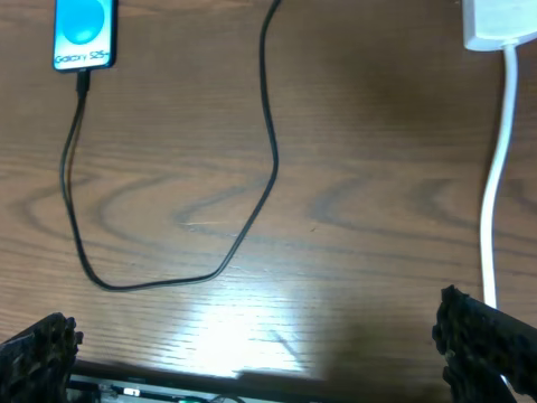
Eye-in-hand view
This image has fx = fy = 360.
Operator: Check whether the phone @ (85, 17) sits less than 13 in away from the jaw tips. Yes or no?
Robot: No.
Operator: How far is the charger @ (503, 22) beyond where the jaws currently end, along the gripper axis?
Robot: 10 in.
Operator: From the wrist camera view, is the charger @ (503, 22) on the gripper's left side? Yes or no?
Robot: No.
